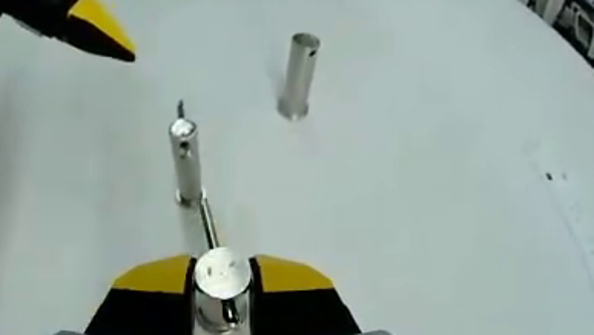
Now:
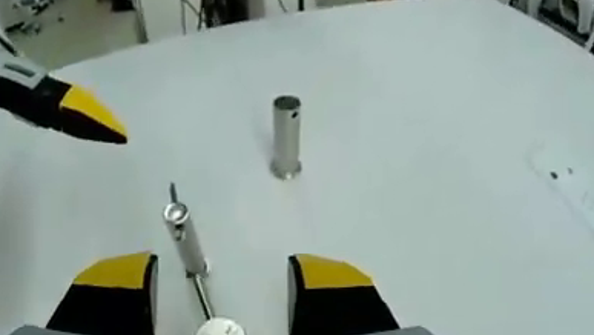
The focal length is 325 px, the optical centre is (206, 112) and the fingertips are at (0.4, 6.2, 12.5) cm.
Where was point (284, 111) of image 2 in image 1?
[302, 48]
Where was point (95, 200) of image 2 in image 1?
[95, 119]
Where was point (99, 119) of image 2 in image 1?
[108, 32]
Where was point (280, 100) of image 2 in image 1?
[299, 36]
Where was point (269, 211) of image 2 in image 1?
[273, 148]
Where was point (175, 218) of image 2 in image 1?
[181, 135]
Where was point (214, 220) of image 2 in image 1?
[216, 148]
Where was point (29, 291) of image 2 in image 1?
[16, 212]
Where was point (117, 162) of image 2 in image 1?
[121, 83]
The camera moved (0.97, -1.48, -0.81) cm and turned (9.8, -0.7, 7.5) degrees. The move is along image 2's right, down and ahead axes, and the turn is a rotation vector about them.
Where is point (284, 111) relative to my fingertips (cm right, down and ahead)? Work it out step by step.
Same point in image 1: (302, 48)
Lens distortion: too large to triangulate
Depth ≈ 21.4 cm
Right of the camera ≈ 5.3 cm
Down from the camera ≈ 0.0 cm
From the fingertips = (right, down, depth) − fingertips = (5.3, 0.0, 21.4) − (0.4, 6.2, 12.5) = (4.9, -6.2, 8.9) cm
Between the fingers? no
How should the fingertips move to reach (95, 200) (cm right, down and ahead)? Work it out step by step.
Same point in image 1: (95, 119)
Lens distortion: too large to triangulate
Depth ≈ 25.2 cm
Right of the camera ≈ -9.2 cm
Down from the camera ≈ 7.3 cm
From the fingertips = (right, down, depth) − fingertips = (-9.2, 7.3, 25.2) − (0.4, 6.2, 12.5) = (-9.6, 1.1, 12.7) cm
Between the fingers? no
